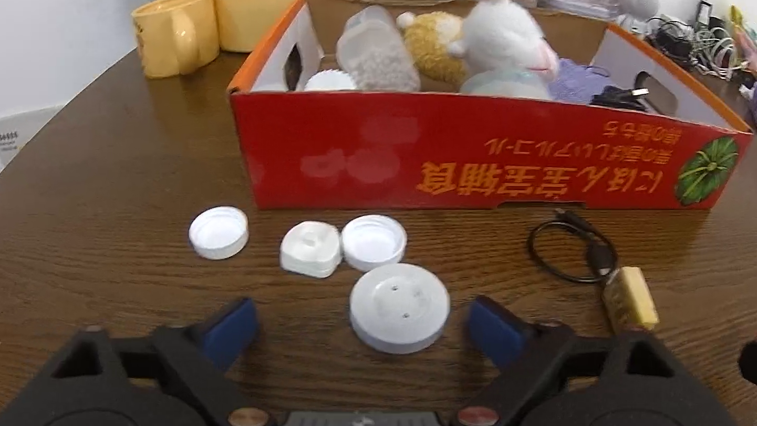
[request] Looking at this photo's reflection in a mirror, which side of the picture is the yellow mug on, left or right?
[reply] Right.
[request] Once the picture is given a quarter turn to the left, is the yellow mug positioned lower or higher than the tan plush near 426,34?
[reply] Lower.
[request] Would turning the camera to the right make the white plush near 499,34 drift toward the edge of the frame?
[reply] No.
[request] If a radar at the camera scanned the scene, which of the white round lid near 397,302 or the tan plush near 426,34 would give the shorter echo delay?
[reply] The white round lid.
